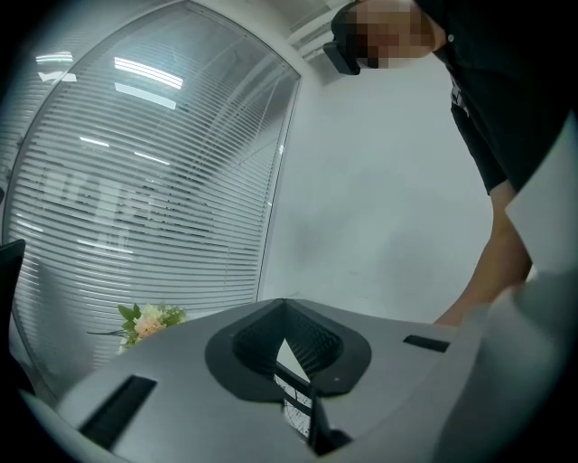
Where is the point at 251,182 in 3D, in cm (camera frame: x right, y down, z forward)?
(-17.5, -23.5, 61.1)

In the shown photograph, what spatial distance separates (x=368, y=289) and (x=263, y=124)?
96.9 cm

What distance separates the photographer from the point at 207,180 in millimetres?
466

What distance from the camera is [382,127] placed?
1.755 feet

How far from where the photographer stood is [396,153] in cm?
49.5

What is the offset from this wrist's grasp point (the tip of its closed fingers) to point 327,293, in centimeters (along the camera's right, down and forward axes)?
(17.2, 23.2, 47.7)

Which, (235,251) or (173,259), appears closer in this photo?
(173,259)

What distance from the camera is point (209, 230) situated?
484 mm

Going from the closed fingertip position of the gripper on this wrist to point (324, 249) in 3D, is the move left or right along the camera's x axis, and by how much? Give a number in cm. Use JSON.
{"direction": "right", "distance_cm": 16.3}

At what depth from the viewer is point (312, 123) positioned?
770 mm

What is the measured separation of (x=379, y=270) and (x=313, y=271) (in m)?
0.297

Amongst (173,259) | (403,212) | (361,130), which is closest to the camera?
(173,259)

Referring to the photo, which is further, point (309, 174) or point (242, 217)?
point (309, 174)

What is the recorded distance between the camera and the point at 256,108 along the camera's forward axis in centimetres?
57.8

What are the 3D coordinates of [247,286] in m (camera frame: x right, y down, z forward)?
(-0.196, 0.257, 0.604)

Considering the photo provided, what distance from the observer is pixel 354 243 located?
0.560 m

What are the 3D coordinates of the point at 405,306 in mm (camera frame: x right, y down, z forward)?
(495, 313, 426)

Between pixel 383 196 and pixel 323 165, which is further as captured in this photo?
pixel 323 165

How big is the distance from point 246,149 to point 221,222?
364 mm

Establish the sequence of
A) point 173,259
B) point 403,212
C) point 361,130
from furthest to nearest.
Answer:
point 361,130
point 403,212
point 173,259

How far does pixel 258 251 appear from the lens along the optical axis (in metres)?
0.653

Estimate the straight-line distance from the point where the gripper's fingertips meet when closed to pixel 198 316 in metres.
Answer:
0.511

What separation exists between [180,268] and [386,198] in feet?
2.863

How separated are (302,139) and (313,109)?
1.027 ft

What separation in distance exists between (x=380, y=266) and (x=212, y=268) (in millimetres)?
688

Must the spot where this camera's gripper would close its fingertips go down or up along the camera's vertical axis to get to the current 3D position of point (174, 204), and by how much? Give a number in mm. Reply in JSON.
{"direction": "up", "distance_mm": 148}

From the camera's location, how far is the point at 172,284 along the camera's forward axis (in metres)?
0.381
